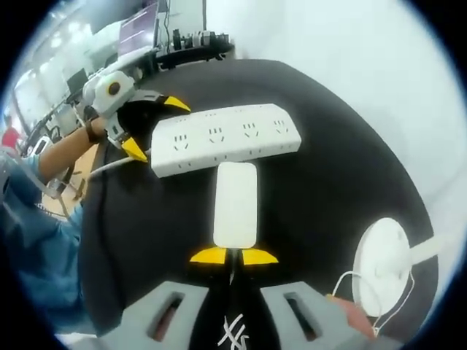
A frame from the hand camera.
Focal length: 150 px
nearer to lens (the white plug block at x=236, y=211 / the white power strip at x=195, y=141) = The white plug block.
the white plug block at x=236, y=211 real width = 3 centimeters.
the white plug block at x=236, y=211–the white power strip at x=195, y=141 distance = 11 centimeters.
